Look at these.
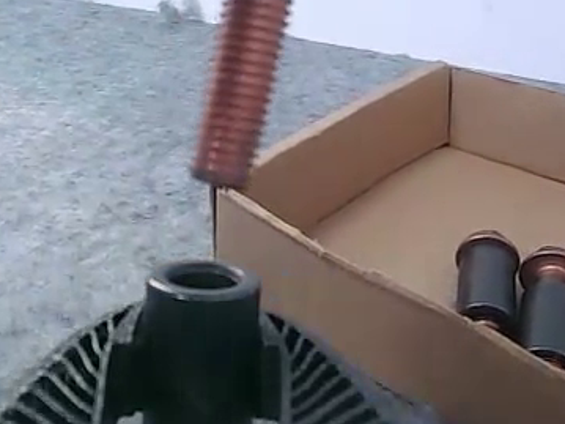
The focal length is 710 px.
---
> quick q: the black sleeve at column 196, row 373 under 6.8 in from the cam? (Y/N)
Y
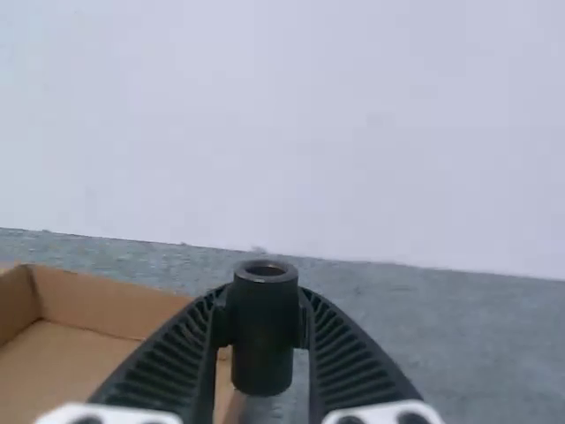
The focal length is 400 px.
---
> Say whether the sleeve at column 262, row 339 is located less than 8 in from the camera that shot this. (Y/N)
Y
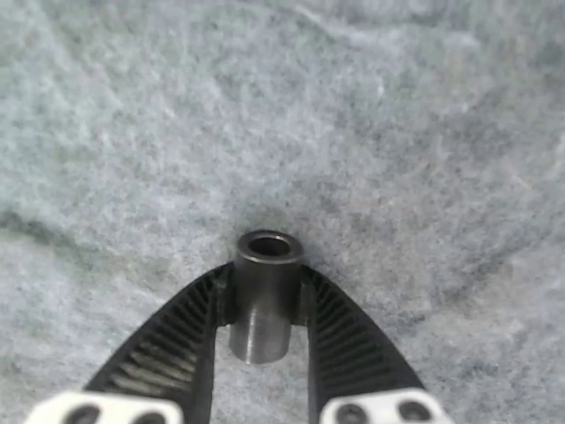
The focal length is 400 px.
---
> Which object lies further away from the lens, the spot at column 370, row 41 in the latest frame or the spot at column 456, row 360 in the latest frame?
spot at column 456, row 360 in the latest frame
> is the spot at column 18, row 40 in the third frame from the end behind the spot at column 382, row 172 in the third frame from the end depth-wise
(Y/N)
Y
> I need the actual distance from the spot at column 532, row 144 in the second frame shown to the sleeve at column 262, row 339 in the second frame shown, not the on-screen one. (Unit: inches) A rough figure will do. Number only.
13
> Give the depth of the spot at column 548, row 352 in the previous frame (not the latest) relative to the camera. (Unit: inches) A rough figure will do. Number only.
11
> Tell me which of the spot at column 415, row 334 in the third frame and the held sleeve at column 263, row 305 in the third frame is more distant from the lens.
spot at column 415, row 334 in the third frame
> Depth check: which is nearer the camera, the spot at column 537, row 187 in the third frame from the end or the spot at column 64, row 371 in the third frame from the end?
spot at column 64, row 371 in the third frame from the end
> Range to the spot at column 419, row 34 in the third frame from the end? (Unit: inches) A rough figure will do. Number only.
18
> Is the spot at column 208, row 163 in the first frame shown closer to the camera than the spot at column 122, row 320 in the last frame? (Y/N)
Y
